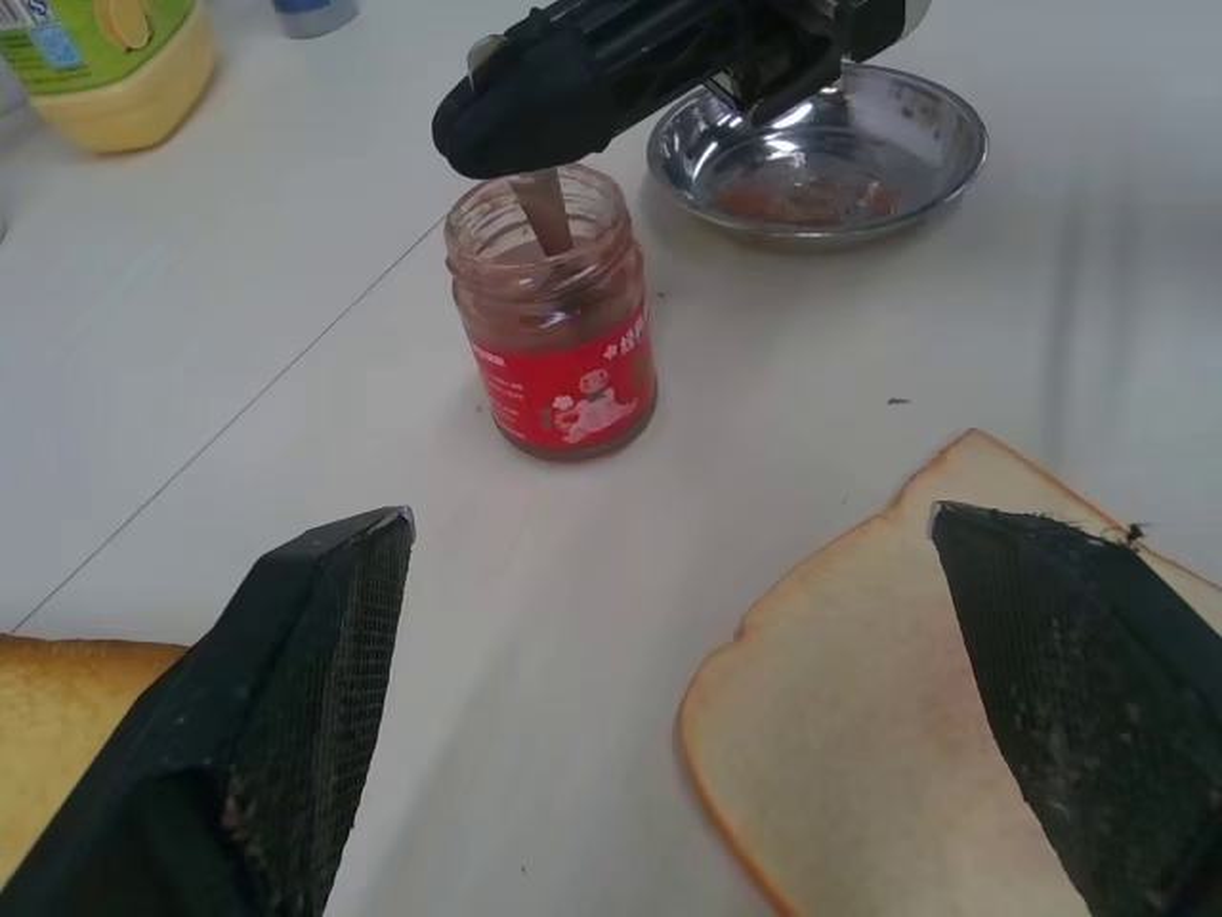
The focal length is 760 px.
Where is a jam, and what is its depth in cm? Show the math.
Position in the image: (556, 314)
Endpoints: (466, 333), (644, 298)
Size in the image = √((644 − 466)² + (333 − 298)²) = 181 px
Physical size ≈ 5.2 cm
Depth = focal length × physical size / size in the image = 760 × 5.2 / 181 = 21.8 cm
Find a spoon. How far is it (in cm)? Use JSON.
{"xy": [543, 207], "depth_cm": 20.8}
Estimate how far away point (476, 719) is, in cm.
20.0
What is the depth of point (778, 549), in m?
0.22
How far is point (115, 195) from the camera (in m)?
0.42
